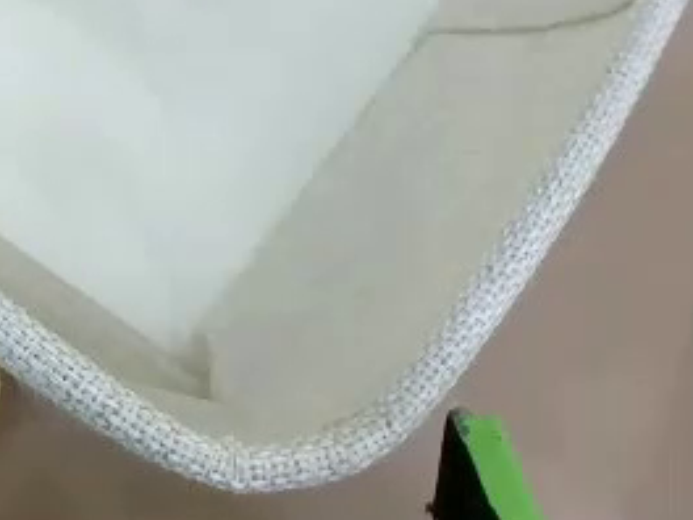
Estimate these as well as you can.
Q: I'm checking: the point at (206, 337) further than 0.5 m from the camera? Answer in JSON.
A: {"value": false}
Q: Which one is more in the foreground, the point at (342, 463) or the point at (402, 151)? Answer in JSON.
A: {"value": "point at (342, 463)"}
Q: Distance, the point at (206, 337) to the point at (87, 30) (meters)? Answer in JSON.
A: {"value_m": 0.089}
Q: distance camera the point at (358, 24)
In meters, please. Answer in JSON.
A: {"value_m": 0.270}
